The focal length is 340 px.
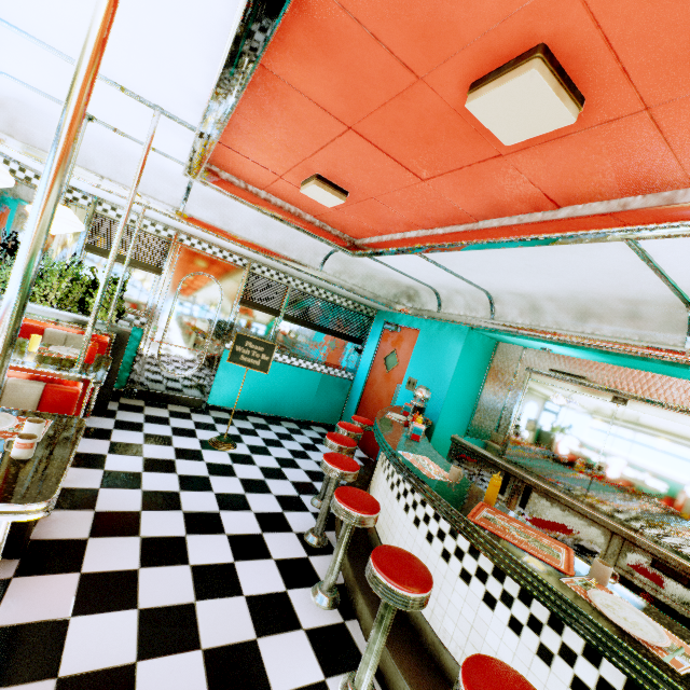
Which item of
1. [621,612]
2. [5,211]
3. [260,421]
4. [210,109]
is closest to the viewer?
[621,612]

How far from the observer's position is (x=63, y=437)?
1979mm

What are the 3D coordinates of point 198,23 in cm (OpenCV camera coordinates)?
(-67, -147, 157)

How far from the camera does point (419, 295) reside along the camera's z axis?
5871 mm

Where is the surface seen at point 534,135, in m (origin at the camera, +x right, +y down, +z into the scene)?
(0.88, -0.97, 1.60)

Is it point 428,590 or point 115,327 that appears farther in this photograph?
point 115,327

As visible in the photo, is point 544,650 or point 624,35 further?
point 544,650

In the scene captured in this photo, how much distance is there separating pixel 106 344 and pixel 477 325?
4.80 meters

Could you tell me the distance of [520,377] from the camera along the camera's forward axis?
200 inches

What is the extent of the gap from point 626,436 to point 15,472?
15.0 ft

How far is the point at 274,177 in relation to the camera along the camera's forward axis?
11.1 ft

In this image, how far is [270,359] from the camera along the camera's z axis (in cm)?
479

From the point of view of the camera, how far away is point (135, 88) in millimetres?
2342

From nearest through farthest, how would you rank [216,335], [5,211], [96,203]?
[5,211], [96,203], [216,335]

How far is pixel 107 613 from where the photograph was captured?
2.01 metres

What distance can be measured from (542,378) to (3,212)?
22.1 ft

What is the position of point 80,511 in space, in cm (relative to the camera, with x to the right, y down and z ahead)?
(-209, 131, 272)

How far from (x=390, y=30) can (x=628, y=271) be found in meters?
2.41

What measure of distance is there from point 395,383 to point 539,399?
2.60 meters

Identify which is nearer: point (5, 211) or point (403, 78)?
point (403, 78)

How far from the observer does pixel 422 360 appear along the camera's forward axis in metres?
5.81

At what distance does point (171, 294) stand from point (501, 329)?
15.9ft

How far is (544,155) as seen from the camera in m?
1.84
